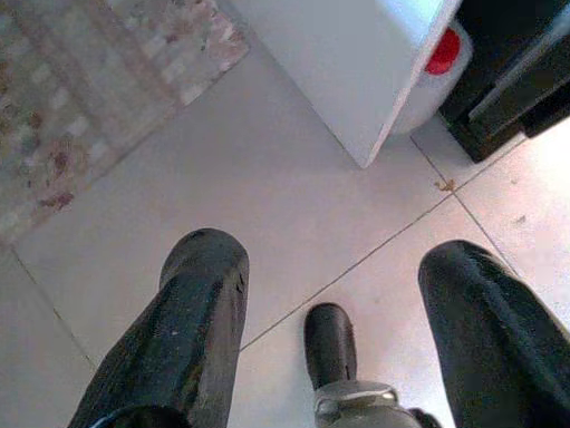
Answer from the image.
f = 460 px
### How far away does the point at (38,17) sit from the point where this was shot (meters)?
Approximately 0.752 meters.

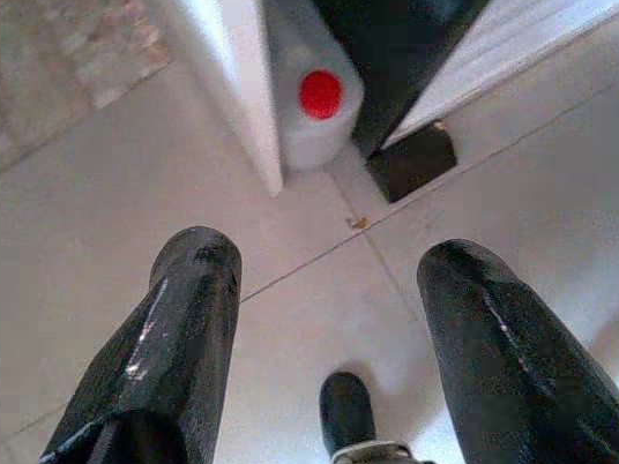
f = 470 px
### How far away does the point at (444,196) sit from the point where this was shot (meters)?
Approximately 0.674 meters.

